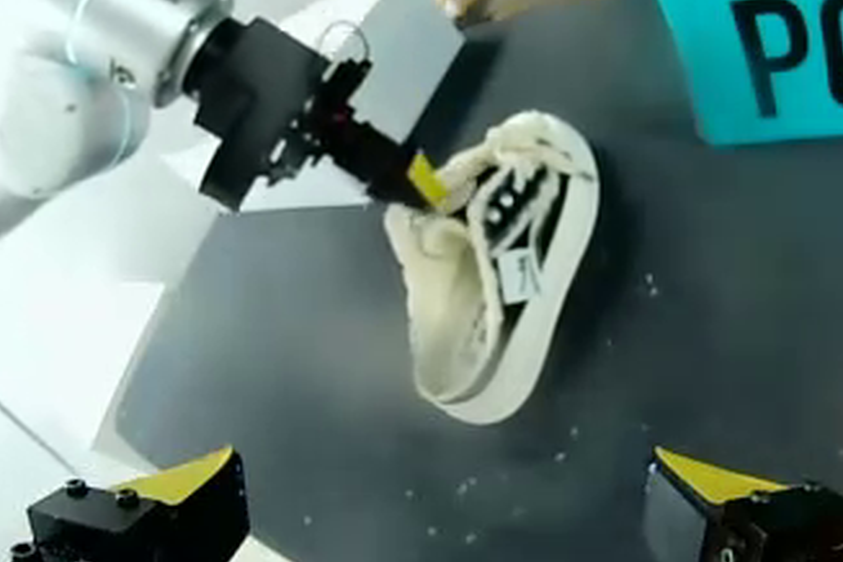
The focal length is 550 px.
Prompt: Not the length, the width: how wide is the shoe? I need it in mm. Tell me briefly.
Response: 137 mm wide.

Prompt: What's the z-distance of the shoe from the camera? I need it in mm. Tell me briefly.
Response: 343 mm from the camera.

